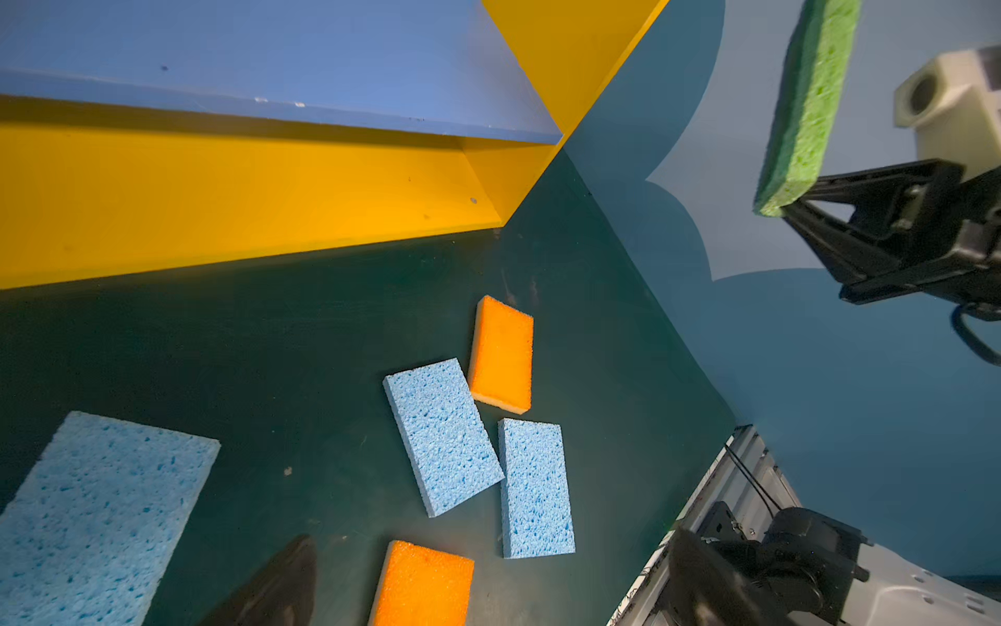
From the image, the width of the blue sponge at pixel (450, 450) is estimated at 75mm.
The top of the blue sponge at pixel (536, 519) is 15mm above the table.
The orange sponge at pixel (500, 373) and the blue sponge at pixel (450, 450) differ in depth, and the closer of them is the blue sponge.
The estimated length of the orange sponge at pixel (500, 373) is 113mm.
